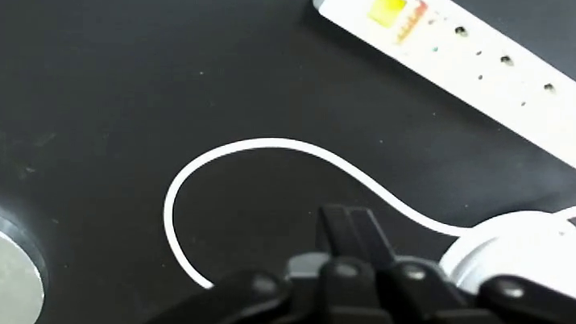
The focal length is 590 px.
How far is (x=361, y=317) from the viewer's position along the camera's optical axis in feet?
0.340

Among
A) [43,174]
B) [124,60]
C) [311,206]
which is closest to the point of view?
[124,60]

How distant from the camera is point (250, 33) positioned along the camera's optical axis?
0.432 metres

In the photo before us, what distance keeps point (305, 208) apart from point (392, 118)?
4.12 inches

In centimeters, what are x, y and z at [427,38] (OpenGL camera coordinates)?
(9.4, 8.4, -41.4)

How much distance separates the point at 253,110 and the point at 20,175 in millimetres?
195

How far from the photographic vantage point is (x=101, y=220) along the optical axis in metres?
0.490

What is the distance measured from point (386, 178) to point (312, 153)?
6.8 centimetres

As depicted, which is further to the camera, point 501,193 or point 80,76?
point 501,193

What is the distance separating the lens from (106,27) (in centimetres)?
41.8

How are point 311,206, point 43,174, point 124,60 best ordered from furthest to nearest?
point 311,206 > point 43,174 > point 124,60

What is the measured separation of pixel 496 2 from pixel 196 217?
28.5cm

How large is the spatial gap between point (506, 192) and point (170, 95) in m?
0.294

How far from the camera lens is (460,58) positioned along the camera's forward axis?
1.391 ft

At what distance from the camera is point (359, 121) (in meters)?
0.474

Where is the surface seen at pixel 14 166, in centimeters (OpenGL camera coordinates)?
(-22.0, -0.3, -45.8)

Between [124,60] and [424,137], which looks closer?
[124,60]

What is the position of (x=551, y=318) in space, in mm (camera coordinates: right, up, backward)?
(49, -30, -115)

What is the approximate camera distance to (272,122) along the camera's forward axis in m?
0.466

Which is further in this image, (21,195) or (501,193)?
(501,193)

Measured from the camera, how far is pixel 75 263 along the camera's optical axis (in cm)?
50.6

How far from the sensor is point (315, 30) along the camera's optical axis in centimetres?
43.7

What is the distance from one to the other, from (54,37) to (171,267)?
22.0 cm
